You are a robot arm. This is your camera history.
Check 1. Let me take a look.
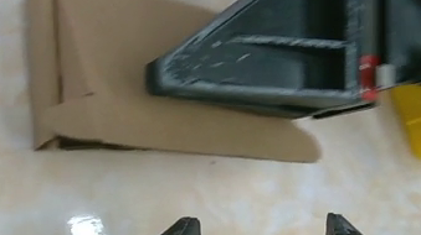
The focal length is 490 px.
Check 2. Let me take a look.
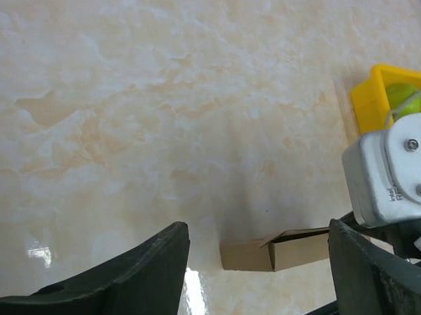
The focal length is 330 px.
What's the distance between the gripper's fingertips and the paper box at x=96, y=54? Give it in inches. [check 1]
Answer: 4.0 in
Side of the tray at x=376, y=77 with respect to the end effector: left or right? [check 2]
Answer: Right
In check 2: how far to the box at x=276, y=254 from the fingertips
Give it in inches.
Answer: 4.9 in
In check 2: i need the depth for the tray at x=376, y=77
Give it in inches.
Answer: 18.2 in
